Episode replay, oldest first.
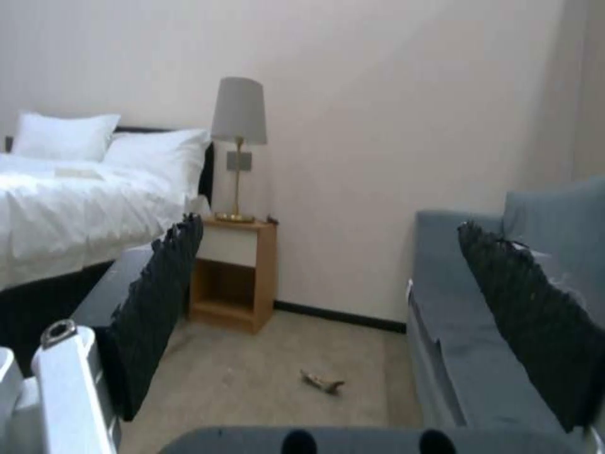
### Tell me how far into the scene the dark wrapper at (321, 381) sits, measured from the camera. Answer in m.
1.25

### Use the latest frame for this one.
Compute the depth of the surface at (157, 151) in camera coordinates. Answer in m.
1.86

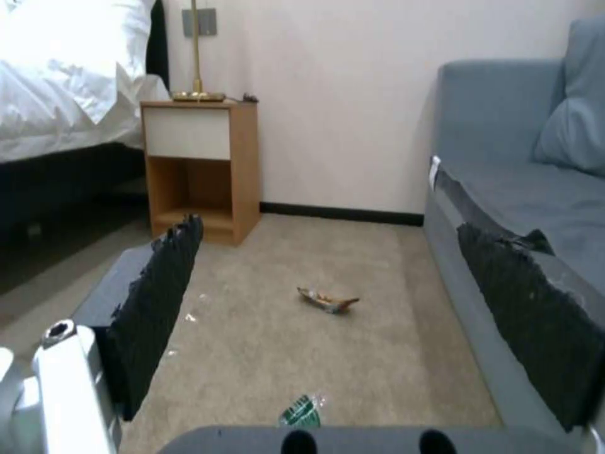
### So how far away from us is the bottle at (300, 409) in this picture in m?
0.56

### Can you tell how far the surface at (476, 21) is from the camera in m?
1.30

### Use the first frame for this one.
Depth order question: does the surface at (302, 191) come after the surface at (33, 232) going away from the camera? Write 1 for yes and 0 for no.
1

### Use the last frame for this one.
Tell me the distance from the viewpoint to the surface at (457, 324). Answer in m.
0.88

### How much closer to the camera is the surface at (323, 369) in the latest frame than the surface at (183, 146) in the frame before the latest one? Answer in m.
1.16

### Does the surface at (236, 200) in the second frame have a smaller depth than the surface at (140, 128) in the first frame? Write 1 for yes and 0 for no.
1

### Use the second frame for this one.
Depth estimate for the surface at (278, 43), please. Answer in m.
1.46

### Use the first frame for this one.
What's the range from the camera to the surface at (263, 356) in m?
1.43

